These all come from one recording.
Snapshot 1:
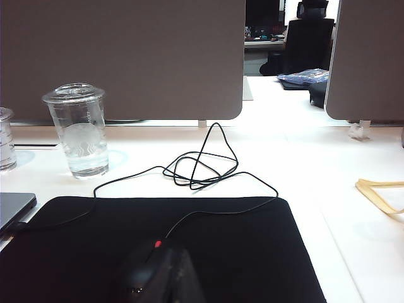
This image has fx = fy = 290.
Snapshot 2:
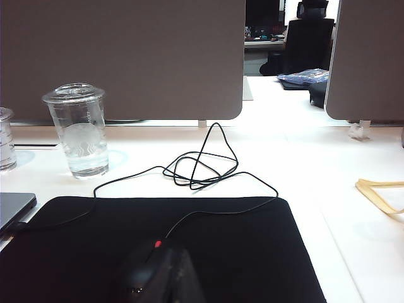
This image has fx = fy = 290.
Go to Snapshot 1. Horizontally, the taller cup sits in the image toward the left.
